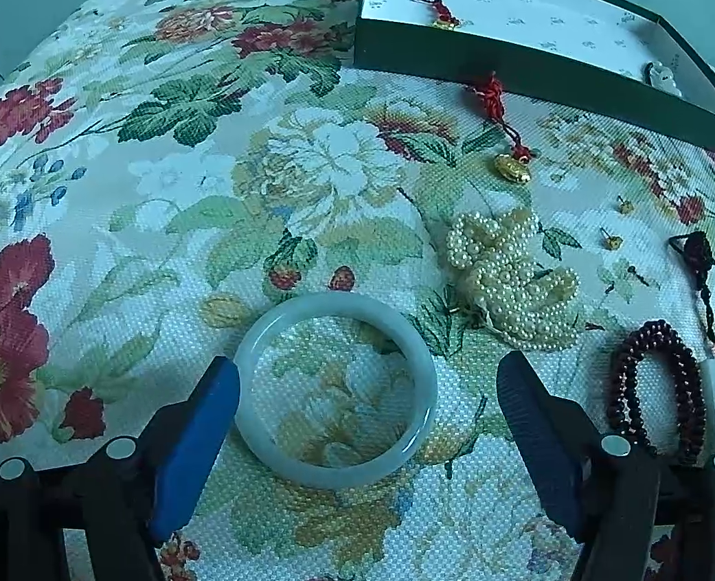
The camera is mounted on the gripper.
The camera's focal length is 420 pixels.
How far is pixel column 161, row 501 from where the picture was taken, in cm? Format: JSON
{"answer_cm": 6.6}
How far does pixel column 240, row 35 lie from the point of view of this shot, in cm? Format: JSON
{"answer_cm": 25.6}
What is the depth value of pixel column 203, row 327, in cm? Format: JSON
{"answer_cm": 15.3}
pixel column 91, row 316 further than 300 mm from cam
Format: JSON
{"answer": false}
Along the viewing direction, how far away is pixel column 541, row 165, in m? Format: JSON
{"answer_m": 0.206}
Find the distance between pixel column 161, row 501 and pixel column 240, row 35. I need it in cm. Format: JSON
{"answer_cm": 29.6}
